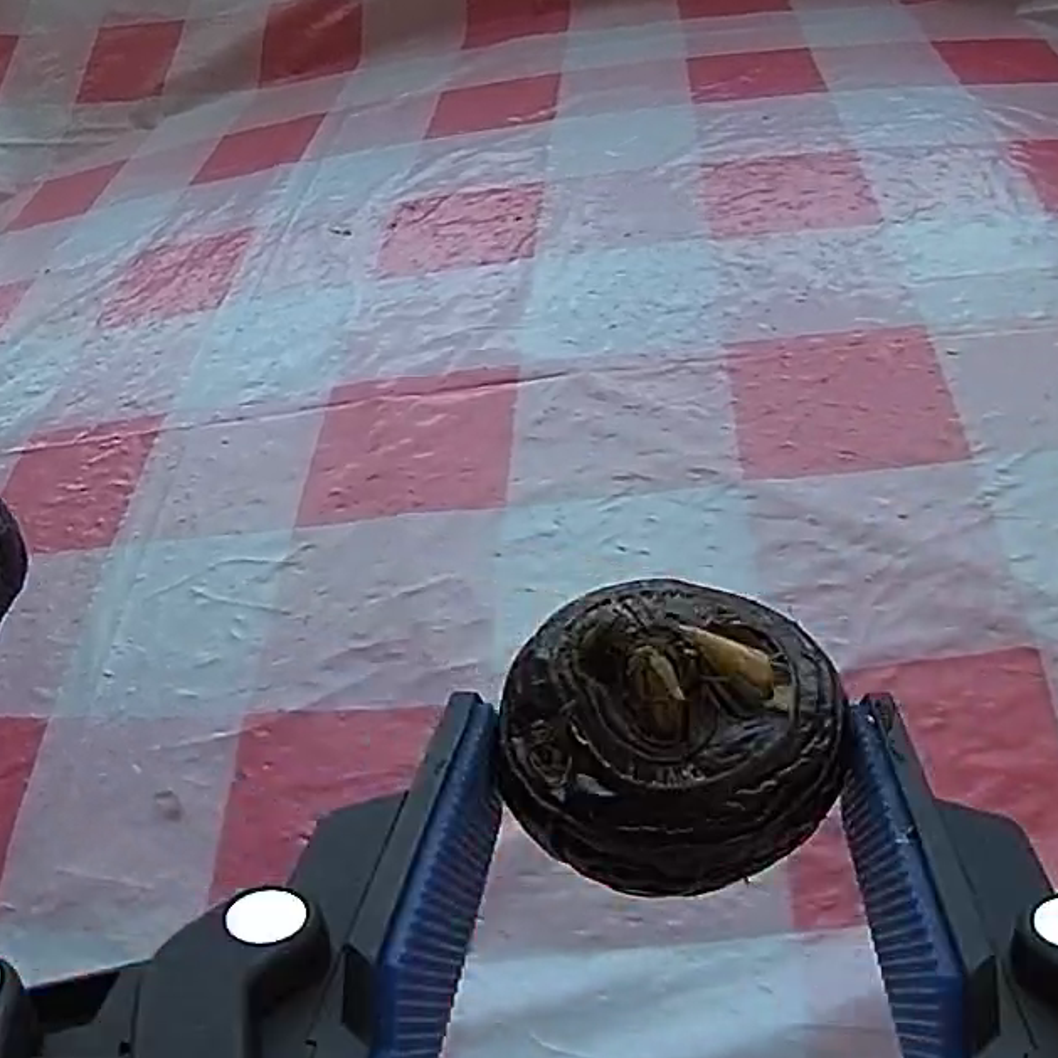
Input: How much jaw opening does the dark wrinkled fruit @ (670,724) require in mm?
Output: 38
Input: i need the depth for the dark wrinkled fruit @ (670,724)
(Unit: mm)
Output: 108
